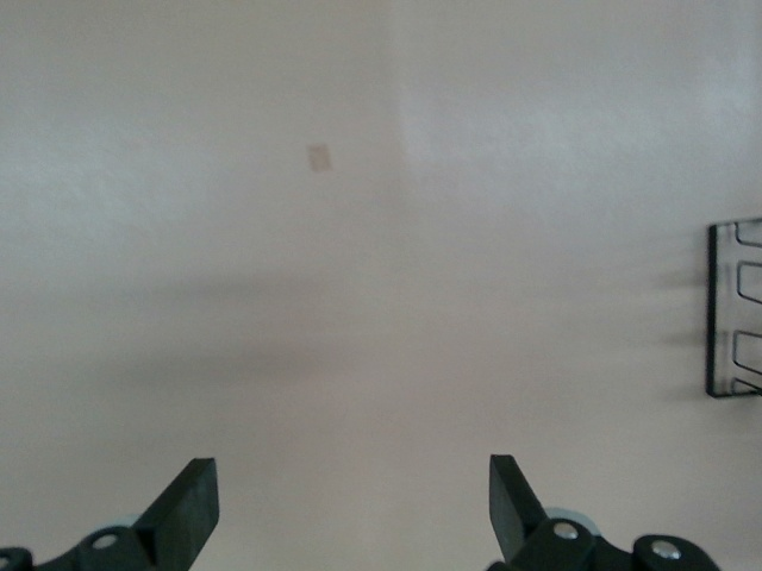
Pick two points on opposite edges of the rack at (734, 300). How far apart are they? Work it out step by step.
Real size ≈ 22.8 cm
Opposite edges: (734, 221), (734, 396)
Apparent size = 396 - 221 = 175 px
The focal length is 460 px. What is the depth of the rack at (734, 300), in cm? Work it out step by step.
Distance = focal length * real size / apparent size = 460 * 22.8 / 175 = 59.9 cm
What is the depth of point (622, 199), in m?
0.553
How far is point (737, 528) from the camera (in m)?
0.634
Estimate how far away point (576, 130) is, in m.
0.539
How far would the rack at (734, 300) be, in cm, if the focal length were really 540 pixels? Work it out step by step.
Distance = focal length * real size / apparent size = 540 * 22.8 / 175 = 70.4 cm
